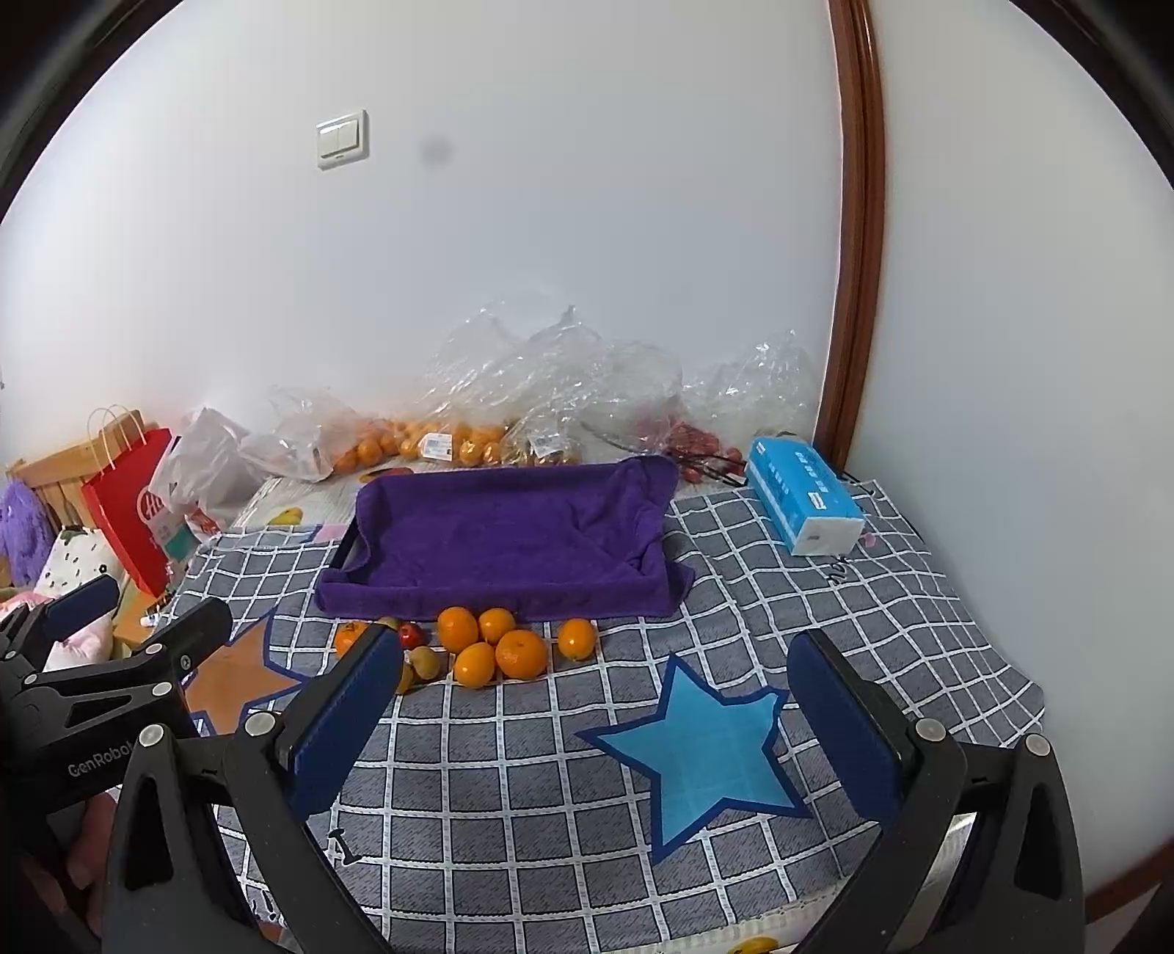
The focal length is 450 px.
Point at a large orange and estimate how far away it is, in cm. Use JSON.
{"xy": [519, 650], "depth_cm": 33.8}
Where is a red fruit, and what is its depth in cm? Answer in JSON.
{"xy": [413, 637], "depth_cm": 36.0}
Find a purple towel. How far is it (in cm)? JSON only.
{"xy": [532, 541], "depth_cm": 48.3}
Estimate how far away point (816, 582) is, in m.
0.417
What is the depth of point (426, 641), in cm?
37.1
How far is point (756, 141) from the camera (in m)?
0.484
